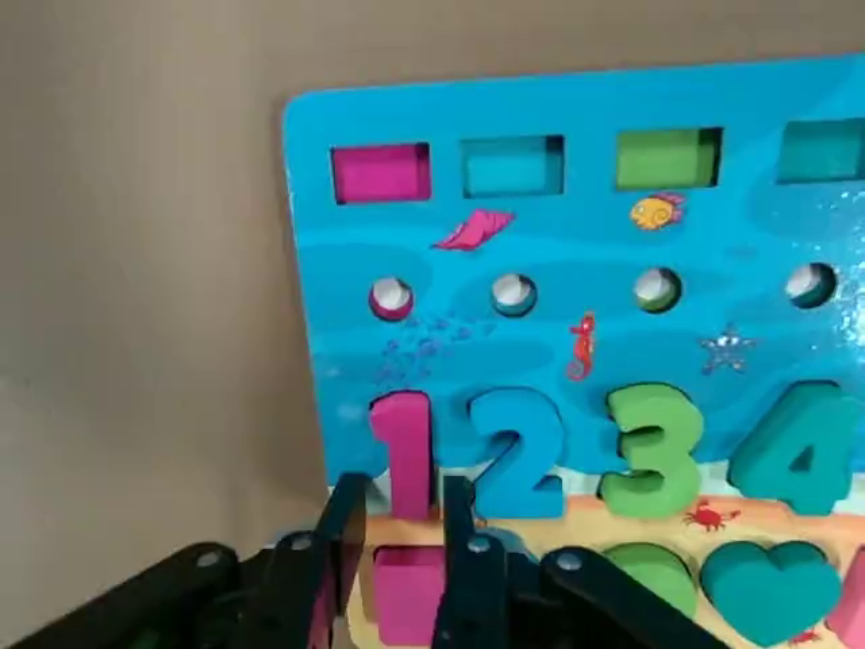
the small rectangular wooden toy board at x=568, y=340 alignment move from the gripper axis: right by 4.4 cm, then up by 5.0 cm
